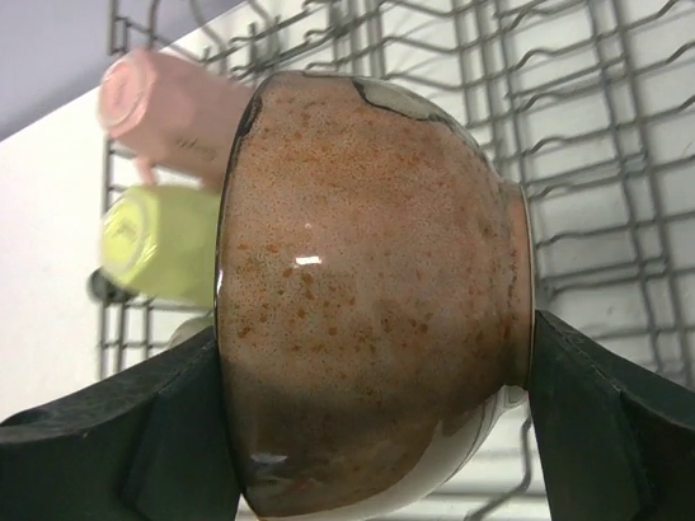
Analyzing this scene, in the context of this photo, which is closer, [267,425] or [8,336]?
[267,425]

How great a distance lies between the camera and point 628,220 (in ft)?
0.943

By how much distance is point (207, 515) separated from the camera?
10.8 centimetres

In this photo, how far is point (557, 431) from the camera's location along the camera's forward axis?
114 millimetres

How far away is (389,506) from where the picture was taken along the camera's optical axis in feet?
0.406

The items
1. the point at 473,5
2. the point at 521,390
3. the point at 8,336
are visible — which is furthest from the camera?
the point at 8,336

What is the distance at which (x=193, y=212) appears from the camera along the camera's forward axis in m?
0.352

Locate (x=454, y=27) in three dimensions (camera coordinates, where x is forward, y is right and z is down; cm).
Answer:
(37.1, 7.4, -16.1)

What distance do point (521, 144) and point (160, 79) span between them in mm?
230

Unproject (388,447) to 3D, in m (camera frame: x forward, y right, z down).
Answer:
(0.111, 0.008, 0.038)

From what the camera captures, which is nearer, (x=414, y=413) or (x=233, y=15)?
(x=414, y=413)

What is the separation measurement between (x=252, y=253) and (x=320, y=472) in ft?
0.150

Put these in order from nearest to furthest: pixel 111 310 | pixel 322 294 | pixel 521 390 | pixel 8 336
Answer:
pixel 322 294 < pixel 521 390 < pixel 111 310 < pixel 8 336

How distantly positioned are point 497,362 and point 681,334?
204 millimetres

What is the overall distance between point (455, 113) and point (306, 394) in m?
0.298

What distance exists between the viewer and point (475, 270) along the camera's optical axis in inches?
4.34

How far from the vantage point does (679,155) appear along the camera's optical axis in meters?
0.278

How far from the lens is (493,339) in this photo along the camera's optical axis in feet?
0.371

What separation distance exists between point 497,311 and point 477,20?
308mm

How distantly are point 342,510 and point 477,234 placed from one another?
65 millimetres

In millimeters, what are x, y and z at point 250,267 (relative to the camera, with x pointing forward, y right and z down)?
(103, -17, 1)

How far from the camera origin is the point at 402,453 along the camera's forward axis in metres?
0.112

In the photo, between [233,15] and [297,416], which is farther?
[233,15]
